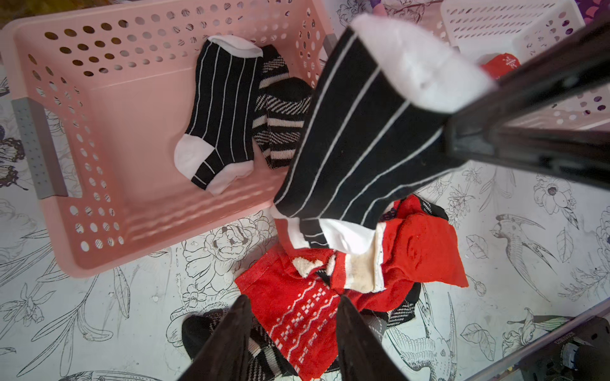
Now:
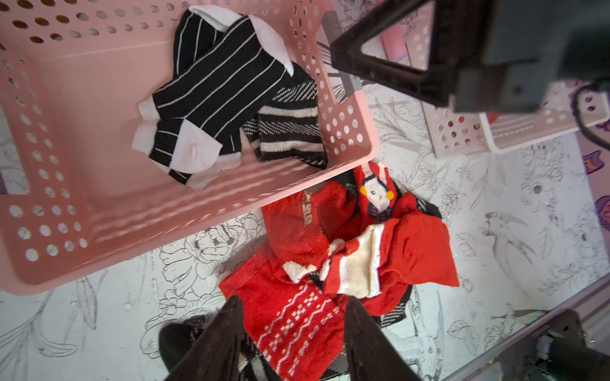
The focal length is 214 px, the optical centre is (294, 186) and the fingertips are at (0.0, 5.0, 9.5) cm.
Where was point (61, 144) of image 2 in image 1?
[105, 158]
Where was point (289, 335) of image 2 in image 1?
[299, 326]
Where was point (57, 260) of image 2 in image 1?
[102, 252]
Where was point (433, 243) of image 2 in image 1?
[438, 243]
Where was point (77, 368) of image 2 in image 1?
[113, 352]
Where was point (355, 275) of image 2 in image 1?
[360, 271]
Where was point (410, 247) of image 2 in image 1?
[415, 246]
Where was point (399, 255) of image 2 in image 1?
[403, 253]
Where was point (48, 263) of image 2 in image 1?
[96, 253]
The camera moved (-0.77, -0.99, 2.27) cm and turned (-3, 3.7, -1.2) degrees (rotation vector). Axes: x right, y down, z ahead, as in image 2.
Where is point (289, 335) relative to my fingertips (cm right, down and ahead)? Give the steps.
Match in image 1: (299, 326)
Lens distortion: small
With the camera's turn undone = (299, 326) rotated by (3, -3.7, 1.2) degrees = (283, 311)
Parallax in y = 311 - 335 = -24 px
Pixels from centre = 311 - 186 = 125 px
Depth = (focal length × move down - pixels from centre × move ahead) / parallax = (214 × (-0.99) - 125 × 2.27) / (-24) = (-211.86 - 283.75) / (-24) = -495.61 / (-24) = 20.7 cm
Right of the camera ≈ -0.5 cm
Down from the camera ≈ 13.5 cm
From the fingertips = (right, down, depth) - fingertips = (-0.5, 13.5, 20.7) - (0.0, 5.0, 9.5) = (-0.5, 8.5, 11.2) cm
If I closed now, would that point be between the fingertips? no
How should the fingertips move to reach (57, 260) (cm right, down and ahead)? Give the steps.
Match in image 1: (102, 252)
Lens distortion: small
With the camera's turn undone = (102, 252) rotated by (3, -3.7, 1.2) degrees = (77, 239)
Parallax in y = 239 - 260 = -21 px
Pixels from centre = 239 - 186 = 53 px
Depth = (focal length × move down - pixels from centre × move ahead) / parallax = (214 × (-0.99) - 53 × 2.27) / (-21) = (-211.86 - 120.31) / (-21) = -332.17 / (-21) = 15.8 cm
Right of the camera ≈ -17.6 cm
Down from the camera ≈ 5.2 cm
From the fingertips = (right, down, depth) - fingertips = (-17.6, 5.2, 15.8) - (0.0, 5.0, 9.5) = (-17.6, 0.2, 6.3) cm
If I closed now, would that point be between the fingertips? no
